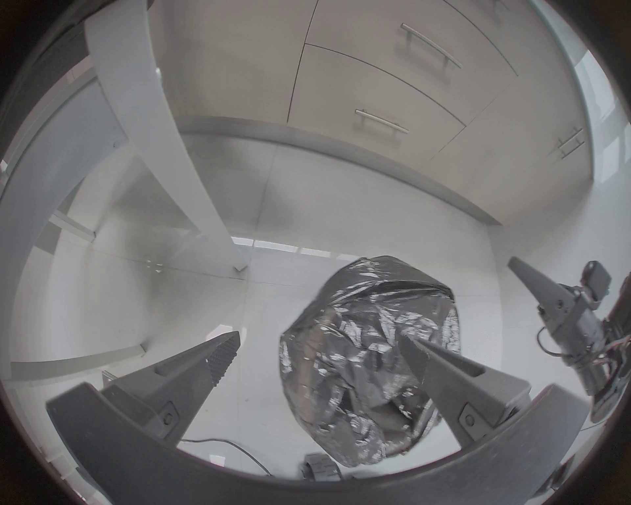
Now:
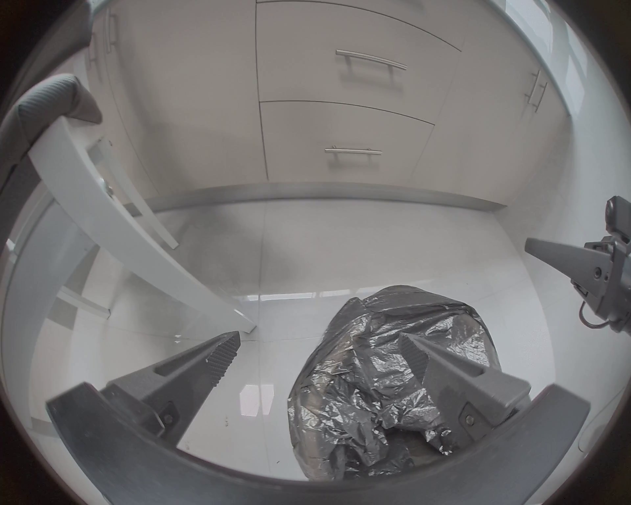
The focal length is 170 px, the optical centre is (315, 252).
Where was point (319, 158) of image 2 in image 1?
[346, 117]
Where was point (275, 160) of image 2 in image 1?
[302, 106]
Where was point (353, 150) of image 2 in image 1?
[382, 121]
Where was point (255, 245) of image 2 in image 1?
[259, 186]
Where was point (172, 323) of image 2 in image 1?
[160, 250]
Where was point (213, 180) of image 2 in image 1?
[230, 111]
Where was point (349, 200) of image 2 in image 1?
[360, 167]
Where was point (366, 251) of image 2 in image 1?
[364, 219]
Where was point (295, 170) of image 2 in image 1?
[318, 121]
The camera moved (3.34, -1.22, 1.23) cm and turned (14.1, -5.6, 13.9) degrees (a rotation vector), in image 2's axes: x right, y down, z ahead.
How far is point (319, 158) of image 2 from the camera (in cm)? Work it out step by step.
Match in image 1: (346, 117)
Lens distortion: too large to triangulate
Estimated depth ≈ 42.9 cm
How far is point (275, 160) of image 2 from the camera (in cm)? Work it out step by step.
Match in image 1: (302, 106)
Lens distortion: too large to triangulate
Estimated depth ≈ 41.8 cm
